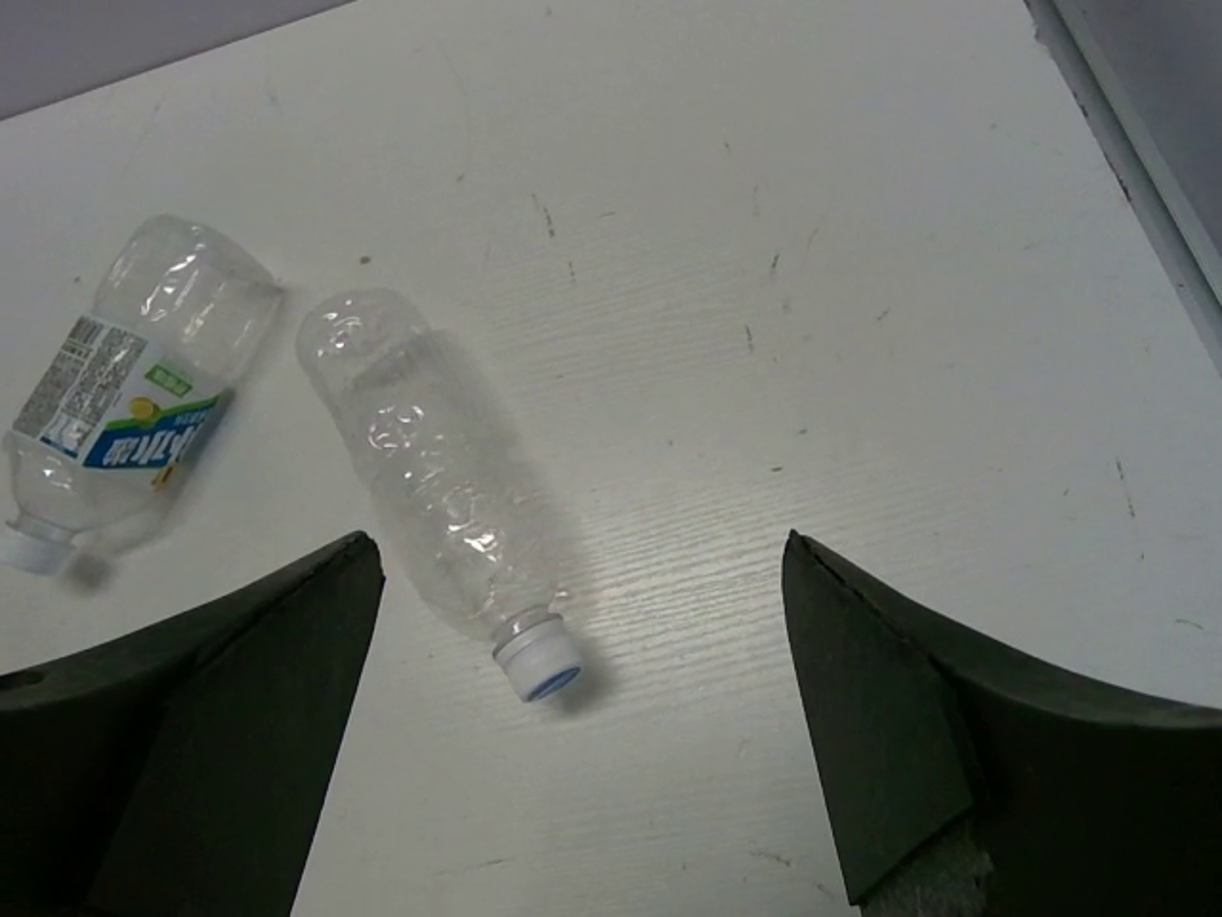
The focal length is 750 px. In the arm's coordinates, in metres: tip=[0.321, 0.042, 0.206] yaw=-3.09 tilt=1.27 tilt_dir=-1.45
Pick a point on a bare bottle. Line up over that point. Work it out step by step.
Bare bottle: pixel (440, 478)
Where the gripper would land: (696, 667)
Offset right in the image ≈ -0.120 m
Offset up in the image ≈ 0.089 m
Image right, in the arm's axes = (cos(yaw), sin(yaw)) = (cos(-3.09), sin(-3.09)) = (-0.999, -0.052)
Image up, in the arm's axes = (-sin(yaw), cos(yaw)) = (0.052, -0.999)
Move = offset right * image right + offset up * image up = -0.120 * (-0.999, -0.052) + 0.089 * (0.052, -0.999) = (0.125, -0.083) m
Target = tip + move = (0.321, 0.042) + (0.125, -0.083) = (0.446, -0.041) m
Length of the move = sqrt(0.125^2 + (-0.083)^2) = 0.150 m
Lined up already (within 0.02 m)? 0.150 >= 0.02, so no
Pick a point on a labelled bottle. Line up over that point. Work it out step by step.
Labelled bottle: pixel (134, 392)
Where the gripper would land: (696, 667)
Offset right in the image ≈ -0.268 m
Offset up in the image ≈ 0.130 m
Image right, in the arm's axes = (cos(yaw), sin(yaw)) = (cos(-3.09), sin(-3.09)) = (-0.999, -0.052)
Image up, in the arm's axes = (-sin(yaw), cos(yaw)) = (0.052, -0.999)
Move = offset right * image right + offset up * image up = -0.268 * (-0.999, -0.052) + 0.130 * (0.052, -0.999) = (0.274, -0.116) m
Target = tip + move = (0.321, 0.042) + (0.274, -0.116) = (0.595, -0.074) m
Length of the move = sqrt(0.274^2 + (-0.116)^2) = 0.298 m
Lined up already (within 0.02 m)? 0.298 >= 0.02, so no
